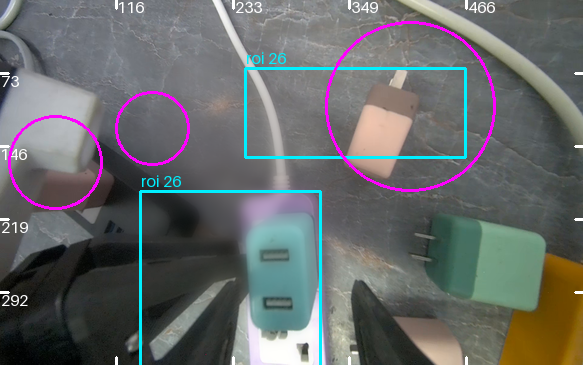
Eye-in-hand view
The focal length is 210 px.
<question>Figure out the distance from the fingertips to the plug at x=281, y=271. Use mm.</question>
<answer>Around 18 mm, I'd say.</answer>
